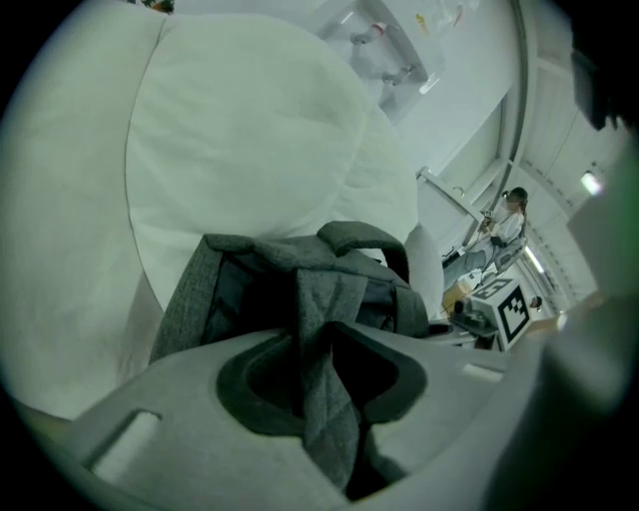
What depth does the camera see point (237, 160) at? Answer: 3.1 in or so.
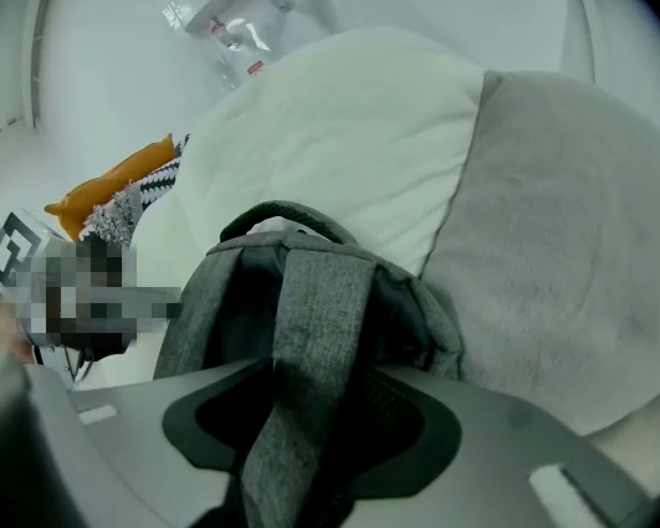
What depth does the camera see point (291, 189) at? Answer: 6.8 in or so.
